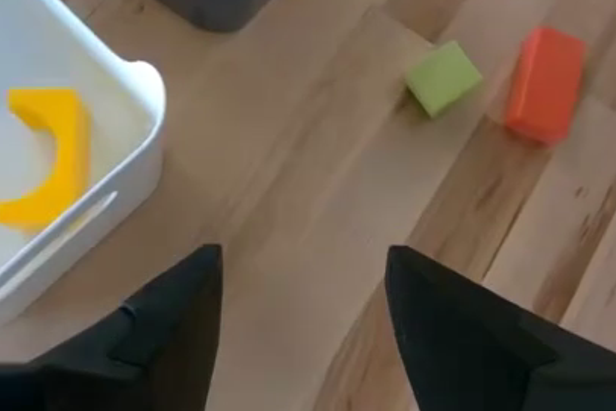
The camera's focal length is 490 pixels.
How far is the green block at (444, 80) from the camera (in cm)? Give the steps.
Physical size: about 2.8 cm
Opposite edges: (426, 57), (458, 98)
Size in pixels = sqrt((458 - 426)^2 + (98 - 57)^2) = 52 px
Depth = focal length * physical size / size in pixels = 490 * 2.8 / 52 = 26.4 cm
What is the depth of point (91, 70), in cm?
25.8
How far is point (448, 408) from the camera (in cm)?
8.0
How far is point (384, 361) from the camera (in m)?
0.238
